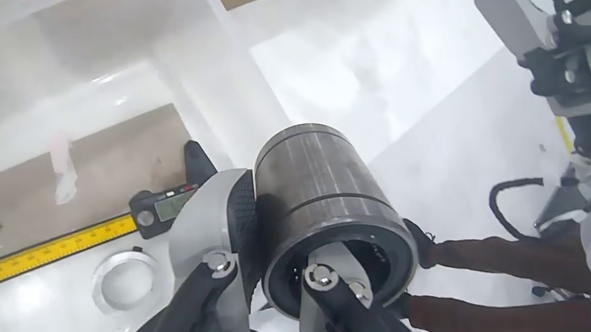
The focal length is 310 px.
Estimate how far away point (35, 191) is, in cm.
21.0
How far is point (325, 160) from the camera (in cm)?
12.1
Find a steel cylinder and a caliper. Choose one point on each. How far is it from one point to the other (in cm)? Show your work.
Steel cylinder: pixel (328, 216), depth ≈ 9.9 cm
Caliper: pixel (26, 254), depth ≈ 20.1 cm
Offset in the image plane ≈ 18.6 cm
Depth offset = 20.1 − 9.9 = 10.2 cm
Straight-line distance = √(offset in the image plane² + depth offset²) = √(18.6² + 10.2²) = 21.2 cm
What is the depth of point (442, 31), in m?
0.423
